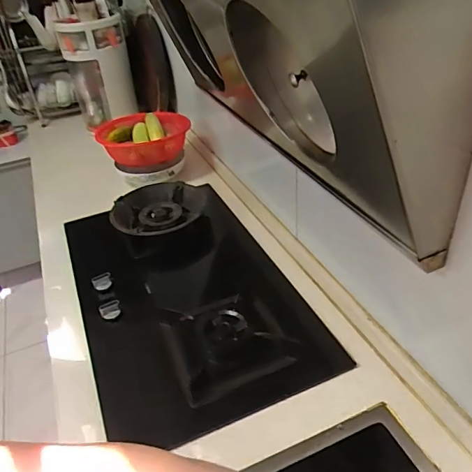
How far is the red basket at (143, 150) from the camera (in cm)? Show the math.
Endpoints: (93, 133), (191, 127)
Physical size ≈ 30.2 cm
Size in the image = √((191 - 93)² + (133 - 127)²) = 98 px
Focal length ≈ 440 px
Distance from the camera = focal length · physical size / size in the image = 440 · 30.2 / 98 = 135.6 cm
